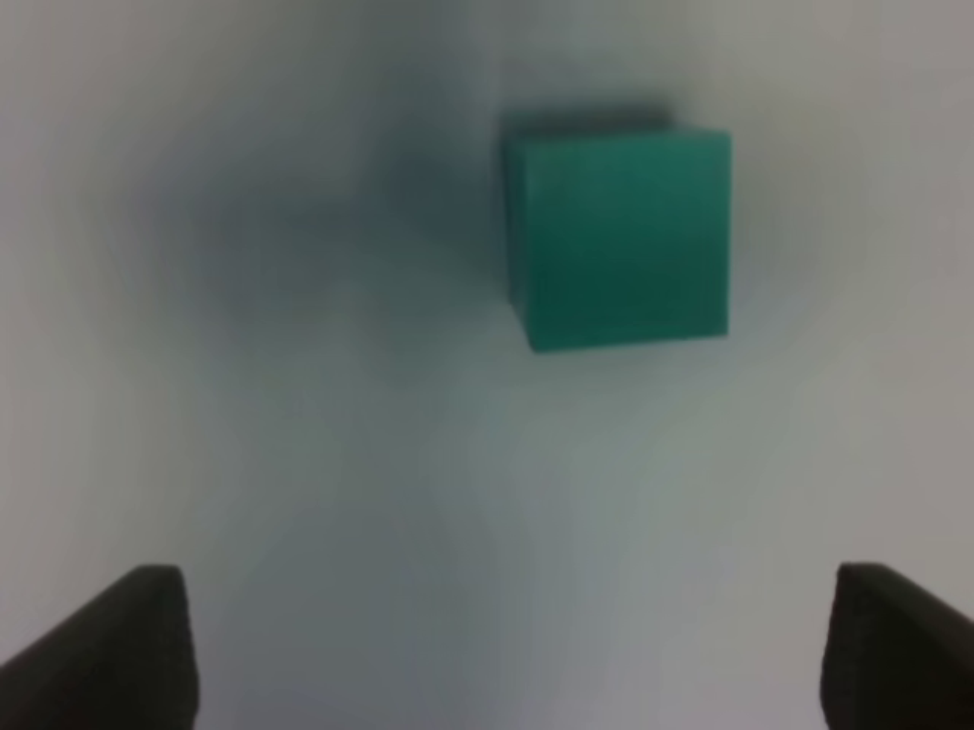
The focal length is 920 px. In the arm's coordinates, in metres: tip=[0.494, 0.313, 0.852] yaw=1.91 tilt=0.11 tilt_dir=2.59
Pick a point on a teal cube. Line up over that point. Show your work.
Teal cube: at (617, 212)
Spot straight below the gripper: (482, 409)
Gap right in the picture ~ 0.024 m
Gap up in the picture ~ 0.041 m
Picture right, in the arm's axes = (cos(yaw), sin(yaw)) = (cos(1.91), sin(1.91)) = (-0.333, 0.943)
Picture up, in the arm's axes = (-sin(yaw), cos(yaw)) = (-0.943, -0.333)
Move = gap right * picture right + gap up * picture up = 0.024 * (-0.333, 0.943) + 0.041 * (-0.943, -0.333) = (-0.047, 0.009) m
New position = tip + move = (0.494, 0.313) + (-0.047, 0.009) = (0.447, 0.322) m
Length of the move = sqrt((-0.047)**2 + 0.009**2) = 0.048 m
Lined up before the move (within 0.02 m)? 0.048 >= 0.02, so no
